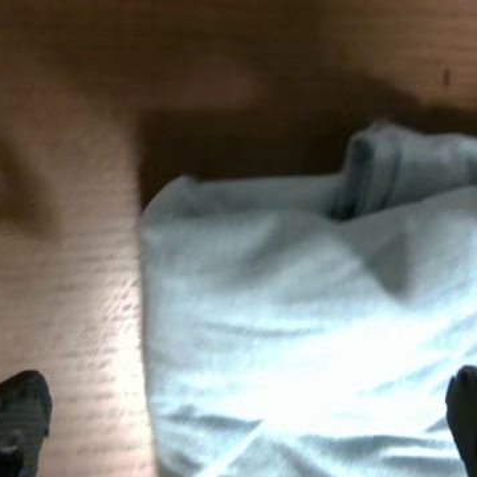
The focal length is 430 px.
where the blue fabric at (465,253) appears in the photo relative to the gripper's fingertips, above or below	Above.
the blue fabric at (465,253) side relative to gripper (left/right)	Right.
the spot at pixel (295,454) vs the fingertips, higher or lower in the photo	Lower.
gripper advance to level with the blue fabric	2.0 inches.
